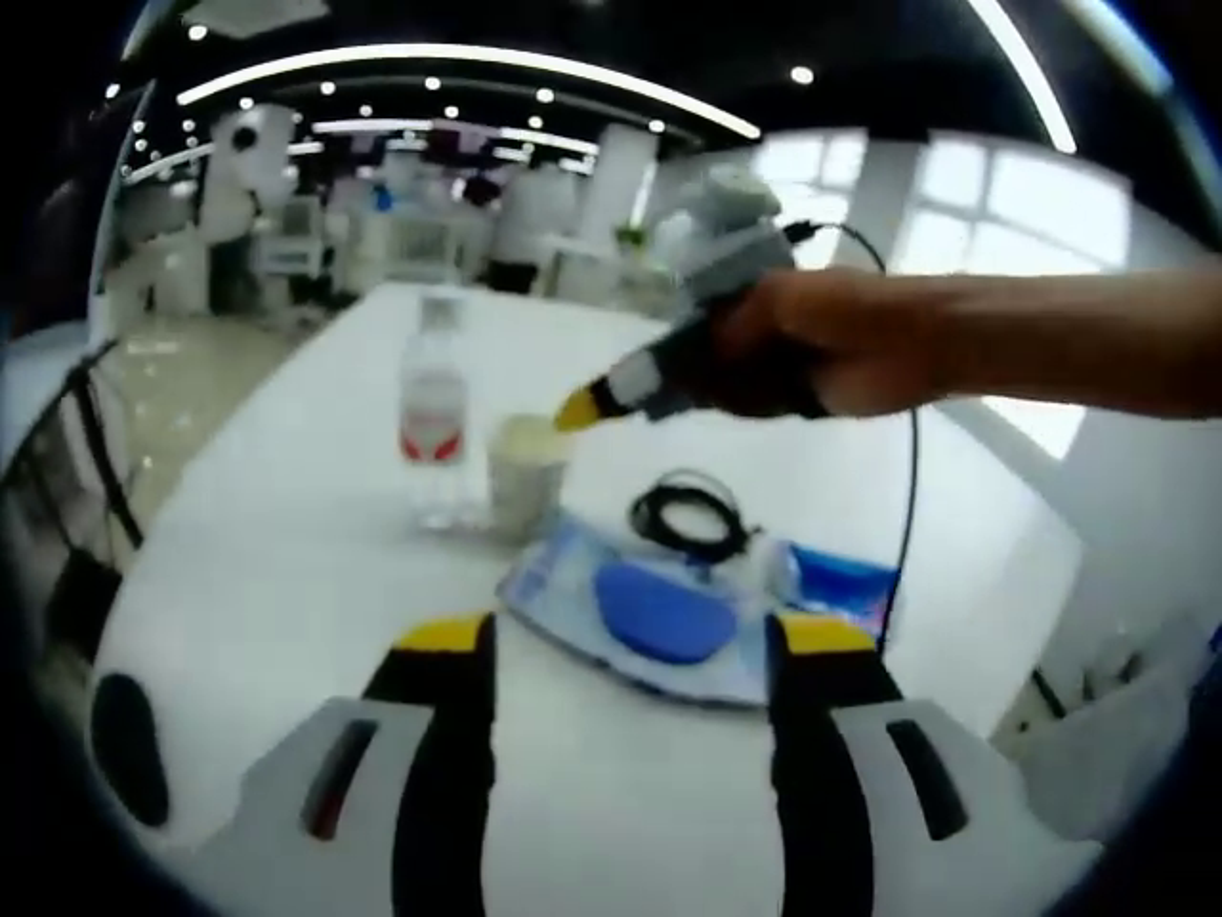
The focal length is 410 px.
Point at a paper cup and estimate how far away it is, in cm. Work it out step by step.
Pixel: (527, 453)
Endpoints: (491, 479), (562, 479)
Size in the image = 562 - 491 = 71 px
True size ≈ 5.3 cm
Depth = focal length · true size / size in the image = 410 · 5.3 / 71 = 30.6 cm
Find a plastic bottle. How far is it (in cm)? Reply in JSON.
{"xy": [430, 390], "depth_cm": 23.2}
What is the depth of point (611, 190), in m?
4.78
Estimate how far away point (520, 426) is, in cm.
30.0
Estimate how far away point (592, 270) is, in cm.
293.0
